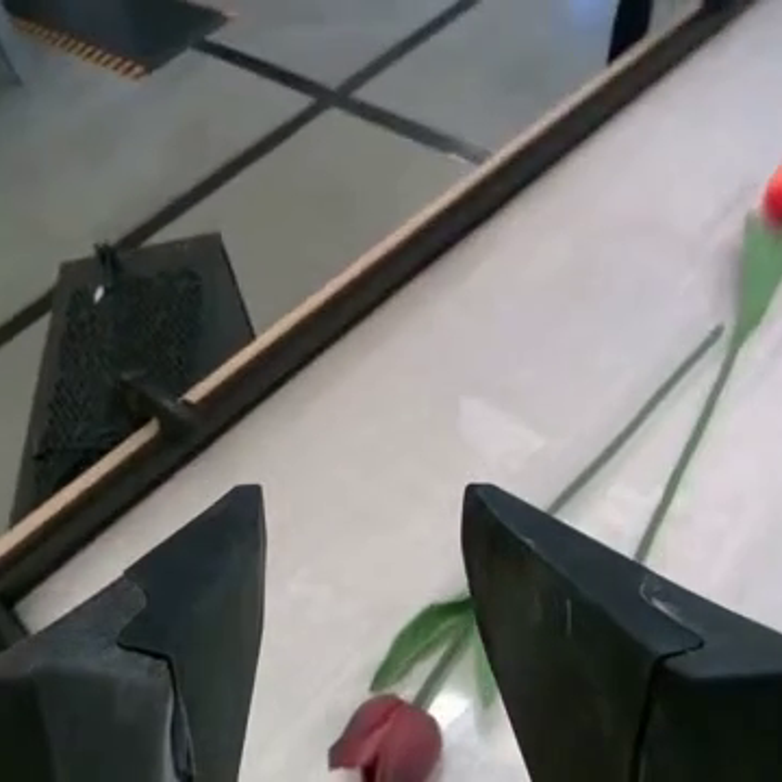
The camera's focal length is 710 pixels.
### In a horizontally mirrored copy of this shot, the green flower stem at [733, 348] sits on which side of the maroon tulip at [389, 739], right or left?
left

### Starting above the maroon tulip at [389, 739], does the gripper need to move right in the image to reach the green flower stem at [733, 348]?
yes

### To close the horizontal gap between the broad leaf at [424, 637] and the gripper by moving only the gripper, should it be shifted left or right?
right

